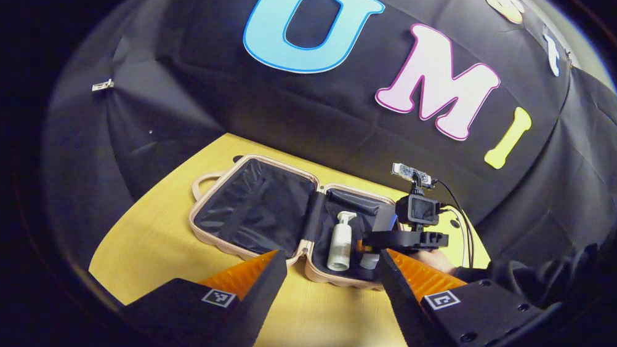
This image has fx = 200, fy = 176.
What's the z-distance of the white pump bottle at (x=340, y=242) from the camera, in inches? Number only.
16.2
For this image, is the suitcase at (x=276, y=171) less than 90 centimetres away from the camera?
yes
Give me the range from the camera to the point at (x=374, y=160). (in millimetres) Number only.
649
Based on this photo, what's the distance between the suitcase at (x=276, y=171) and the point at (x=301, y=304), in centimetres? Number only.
39.7
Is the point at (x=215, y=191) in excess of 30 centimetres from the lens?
yes
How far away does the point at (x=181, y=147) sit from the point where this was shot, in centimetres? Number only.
65.2
